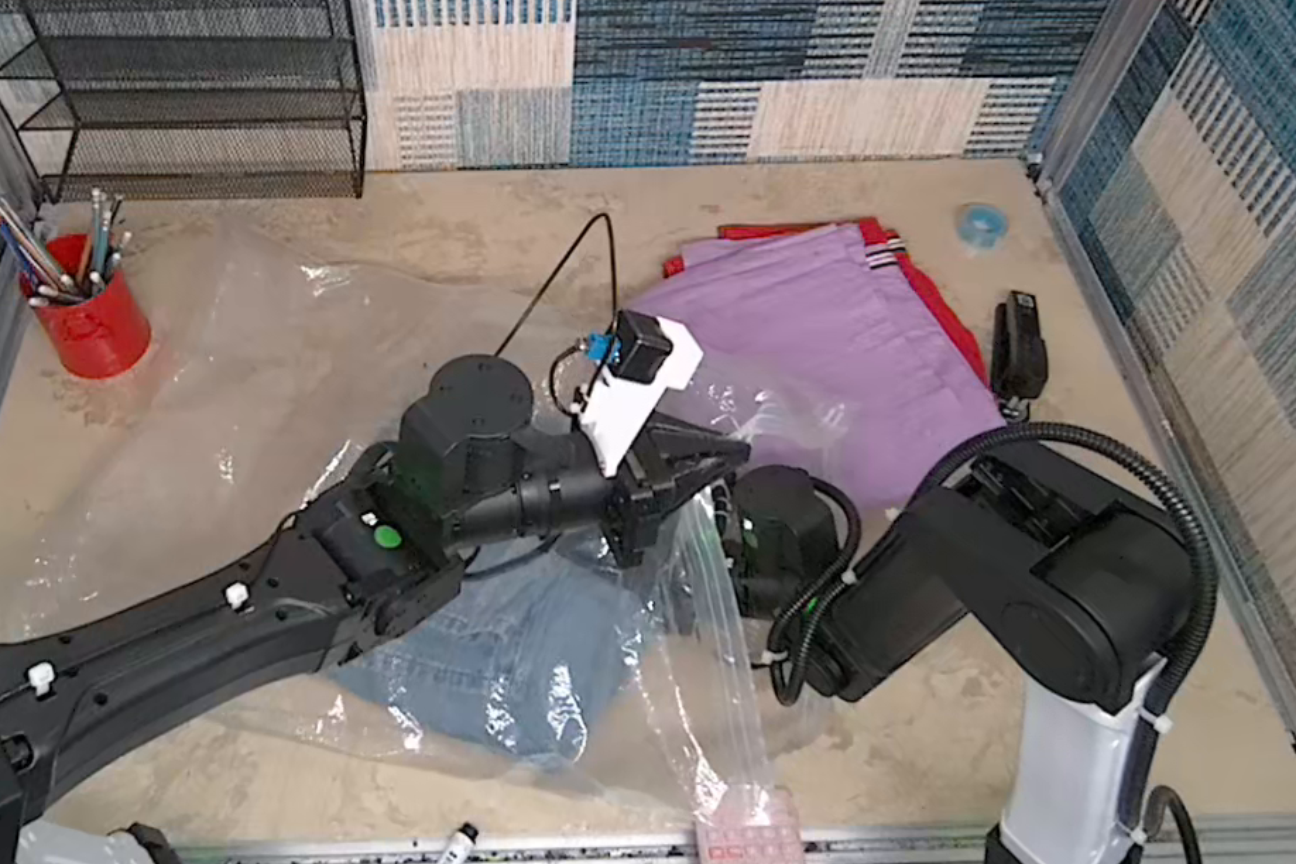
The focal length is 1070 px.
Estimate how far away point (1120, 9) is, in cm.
107.9
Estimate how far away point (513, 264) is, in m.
1.155
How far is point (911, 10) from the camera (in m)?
1.113
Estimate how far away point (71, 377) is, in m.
1.066
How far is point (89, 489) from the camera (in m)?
0.982
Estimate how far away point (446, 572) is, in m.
0.584
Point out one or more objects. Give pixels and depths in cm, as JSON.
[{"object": "red folded trousers", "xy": [877, 239], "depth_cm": 110.0}, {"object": "red pen cup", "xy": [98, 331], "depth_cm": 101.5}, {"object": "black wire mesh shelf", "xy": [160, 37], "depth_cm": 111.8}]
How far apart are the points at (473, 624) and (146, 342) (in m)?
0.474
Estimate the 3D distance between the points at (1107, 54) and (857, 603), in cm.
72.5
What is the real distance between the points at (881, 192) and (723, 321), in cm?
31.9
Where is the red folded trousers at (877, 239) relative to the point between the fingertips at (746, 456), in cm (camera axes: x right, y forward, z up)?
23.2, 42.2, 15.5
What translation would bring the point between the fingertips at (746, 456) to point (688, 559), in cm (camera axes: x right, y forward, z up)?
-3.3, 1.9, -7.0
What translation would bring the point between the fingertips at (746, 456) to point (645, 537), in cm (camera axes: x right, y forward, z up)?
-7.1, -5.6, -3.8
